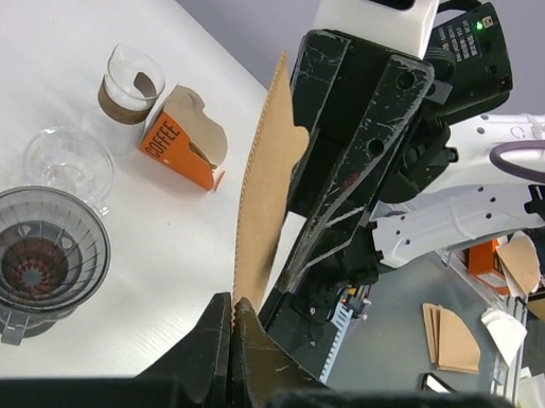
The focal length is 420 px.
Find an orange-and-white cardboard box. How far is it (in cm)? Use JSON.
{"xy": [183, 138], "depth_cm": 55.5}
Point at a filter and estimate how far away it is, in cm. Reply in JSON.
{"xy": [35, 249], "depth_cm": 37.1}
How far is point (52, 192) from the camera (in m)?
0.337
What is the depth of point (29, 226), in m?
0.351
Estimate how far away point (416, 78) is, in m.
0.189
